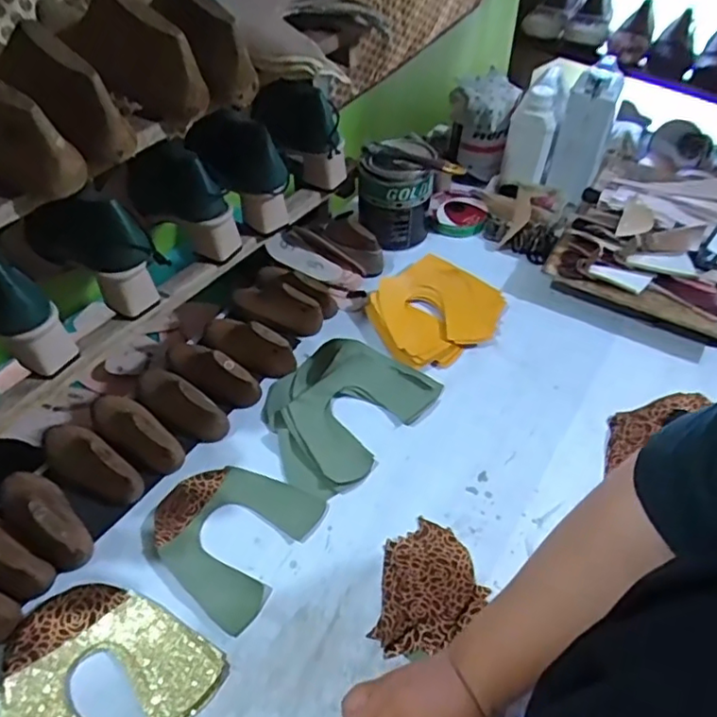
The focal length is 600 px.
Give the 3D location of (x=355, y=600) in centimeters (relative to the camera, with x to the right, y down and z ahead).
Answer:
(-0.3, 23.2, 57.9)

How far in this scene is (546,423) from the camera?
0.724 m

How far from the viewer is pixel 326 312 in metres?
0.810

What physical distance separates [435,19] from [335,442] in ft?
4.098

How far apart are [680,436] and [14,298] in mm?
562

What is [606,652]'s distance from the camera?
0.315 metres

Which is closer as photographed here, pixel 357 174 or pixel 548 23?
pixel 357 174

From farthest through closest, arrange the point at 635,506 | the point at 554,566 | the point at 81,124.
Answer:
the point at 81,124 → the point at 554,566 → the point at 635,506

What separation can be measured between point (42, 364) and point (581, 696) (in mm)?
553

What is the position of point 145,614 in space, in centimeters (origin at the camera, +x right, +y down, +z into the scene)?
(-19.5, 23.5, 55.4)

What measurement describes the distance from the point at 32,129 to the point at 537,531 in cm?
58.0

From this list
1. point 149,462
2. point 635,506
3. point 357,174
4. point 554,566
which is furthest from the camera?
point 357,174

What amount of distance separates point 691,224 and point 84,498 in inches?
34.05

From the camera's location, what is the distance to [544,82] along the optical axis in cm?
93.2

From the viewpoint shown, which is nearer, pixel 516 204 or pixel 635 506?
pixel 635 506

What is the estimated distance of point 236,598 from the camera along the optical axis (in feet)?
1.891

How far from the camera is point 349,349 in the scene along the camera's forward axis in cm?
75.2

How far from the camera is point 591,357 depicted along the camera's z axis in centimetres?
79.7

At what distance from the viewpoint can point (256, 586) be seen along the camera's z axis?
0.585 metres

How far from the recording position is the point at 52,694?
0.512 m

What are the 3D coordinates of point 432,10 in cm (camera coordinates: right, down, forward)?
(17.9, -84.4, 147.0)

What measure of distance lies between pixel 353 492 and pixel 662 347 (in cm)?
46.4

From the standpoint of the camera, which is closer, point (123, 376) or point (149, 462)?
point (149, 462)
